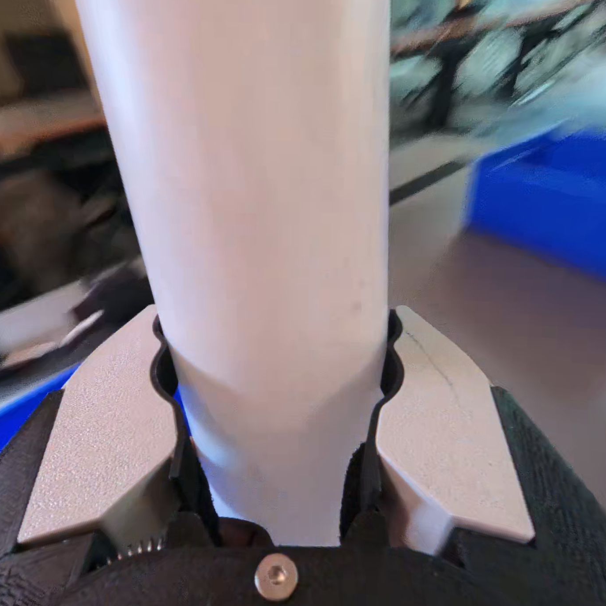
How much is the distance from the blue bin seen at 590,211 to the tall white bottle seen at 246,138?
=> Roughly 529 millimetres
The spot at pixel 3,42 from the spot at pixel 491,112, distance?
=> Roughly 3746 millimetres
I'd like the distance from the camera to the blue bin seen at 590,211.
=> Roughly 460 millimetres
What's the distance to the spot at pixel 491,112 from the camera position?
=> Roughly 3644 millimetres
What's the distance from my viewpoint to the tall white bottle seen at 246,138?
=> Roughly 70 millimetres
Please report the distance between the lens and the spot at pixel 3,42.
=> Roughly 1711 millimetres
